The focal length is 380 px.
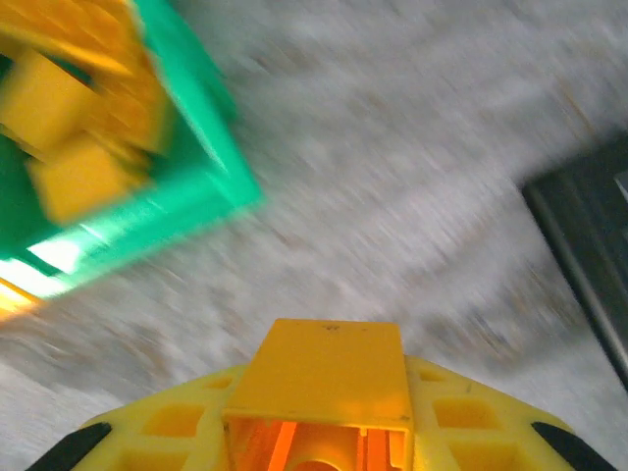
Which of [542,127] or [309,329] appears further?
[542,127]

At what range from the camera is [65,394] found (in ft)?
0.706

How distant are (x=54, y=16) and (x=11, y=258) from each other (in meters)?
0.110

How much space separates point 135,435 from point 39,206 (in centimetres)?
17.4

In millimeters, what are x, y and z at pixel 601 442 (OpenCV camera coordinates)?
(139, 100, 185)

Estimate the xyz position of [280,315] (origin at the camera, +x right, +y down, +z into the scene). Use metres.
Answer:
(-0.019, 0.042, 0.203)

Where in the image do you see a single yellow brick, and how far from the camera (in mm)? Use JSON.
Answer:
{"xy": [324, 368], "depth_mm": 73}

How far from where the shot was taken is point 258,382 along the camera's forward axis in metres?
0.069

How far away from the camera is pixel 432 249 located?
19.5 centimetres

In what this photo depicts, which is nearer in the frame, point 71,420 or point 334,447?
point 334,447

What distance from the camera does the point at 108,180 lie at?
0.577 feet

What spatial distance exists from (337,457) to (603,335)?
0.168 meters

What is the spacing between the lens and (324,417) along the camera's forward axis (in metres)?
0.061

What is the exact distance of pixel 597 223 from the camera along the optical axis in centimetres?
16.7

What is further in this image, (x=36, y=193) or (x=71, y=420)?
(x=71, y=420)

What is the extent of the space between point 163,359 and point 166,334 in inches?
0.56

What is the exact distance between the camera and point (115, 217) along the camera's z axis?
0.547ft

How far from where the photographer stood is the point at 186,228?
0.177 metres
